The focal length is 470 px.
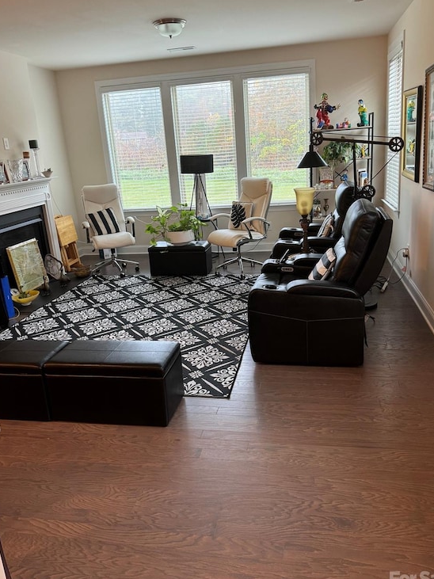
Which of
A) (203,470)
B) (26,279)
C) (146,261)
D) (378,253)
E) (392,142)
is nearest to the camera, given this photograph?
(203,470)

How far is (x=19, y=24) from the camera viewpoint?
13.3ft

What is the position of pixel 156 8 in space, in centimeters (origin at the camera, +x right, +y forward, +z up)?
(-49, 380, 228)

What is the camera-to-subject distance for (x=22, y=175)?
17.6 ft

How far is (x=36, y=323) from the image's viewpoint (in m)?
4.44

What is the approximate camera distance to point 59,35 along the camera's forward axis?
4.52 metres

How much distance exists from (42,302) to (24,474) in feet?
9.50

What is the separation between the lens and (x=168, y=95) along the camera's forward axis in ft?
20.9

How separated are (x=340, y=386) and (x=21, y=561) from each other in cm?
194

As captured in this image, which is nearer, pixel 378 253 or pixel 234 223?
pixel 378 253

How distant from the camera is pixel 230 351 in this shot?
3574mm

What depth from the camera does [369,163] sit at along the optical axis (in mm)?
5954

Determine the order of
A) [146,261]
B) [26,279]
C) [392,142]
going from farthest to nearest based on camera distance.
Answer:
[146,261] → [26,279] → [392,142]

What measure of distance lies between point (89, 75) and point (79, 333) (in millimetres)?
4145

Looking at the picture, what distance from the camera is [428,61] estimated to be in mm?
3694

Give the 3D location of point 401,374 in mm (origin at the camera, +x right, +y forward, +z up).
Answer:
(1186, 3060, -545)

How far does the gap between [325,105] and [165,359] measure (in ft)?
13.4

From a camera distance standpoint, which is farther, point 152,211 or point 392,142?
point 152,211

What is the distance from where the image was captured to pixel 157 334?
3.95 meters

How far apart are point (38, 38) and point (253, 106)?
275cm

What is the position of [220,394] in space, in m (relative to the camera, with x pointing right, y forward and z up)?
(0.02, 3.00, -0.66)

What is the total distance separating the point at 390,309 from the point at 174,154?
385 centimetres

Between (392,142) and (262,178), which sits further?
(262,178)
